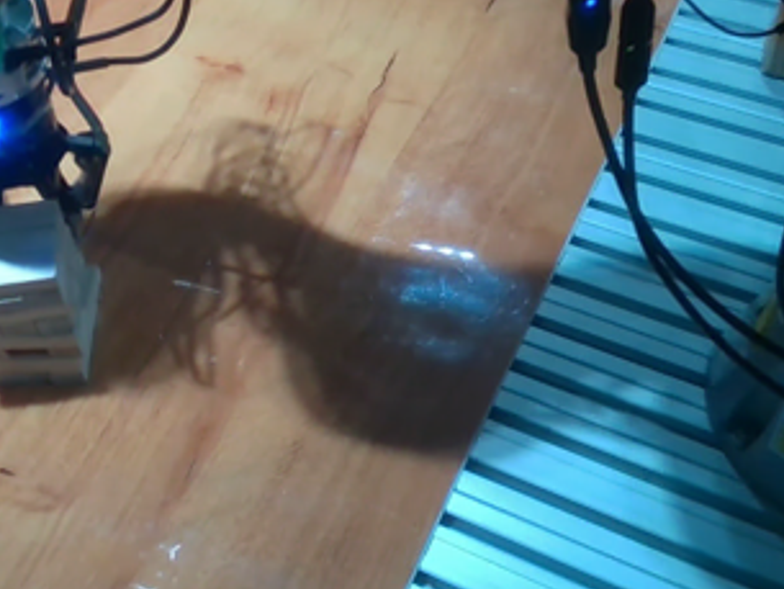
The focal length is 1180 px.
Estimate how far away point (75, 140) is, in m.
0.87
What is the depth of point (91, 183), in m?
0.89
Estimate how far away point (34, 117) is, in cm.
82.4
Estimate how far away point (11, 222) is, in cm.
91.8
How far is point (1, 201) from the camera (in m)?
0.88
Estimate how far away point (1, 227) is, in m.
0.92
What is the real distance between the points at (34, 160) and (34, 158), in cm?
0.3
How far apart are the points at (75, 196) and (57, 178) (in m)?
0.02
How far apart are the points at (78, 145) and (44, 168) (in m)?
0.03
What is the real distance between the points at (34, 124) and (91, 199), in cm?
9.1
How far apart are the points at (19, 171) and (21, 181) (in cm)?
1.1
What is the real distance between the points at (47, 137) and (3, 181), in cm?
5.4
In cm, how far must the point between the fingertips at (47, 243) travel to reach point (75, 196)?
6.3
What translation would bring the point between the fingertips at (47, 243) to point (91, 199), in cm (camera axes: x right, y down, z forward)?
4.5, -3.4, -4.6
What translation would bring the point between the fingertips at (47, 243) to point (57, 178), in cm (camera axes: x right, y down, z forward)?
2.1, -5.0, -4.9
